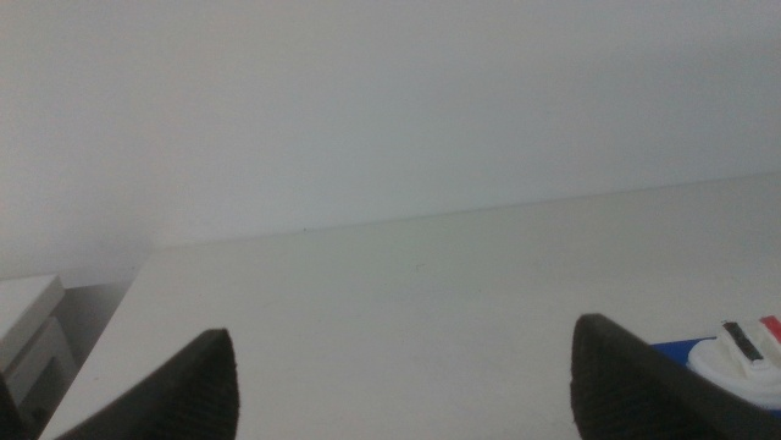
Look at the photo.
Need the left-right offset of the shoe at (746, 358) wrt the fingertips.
Right: 23.1 cm.
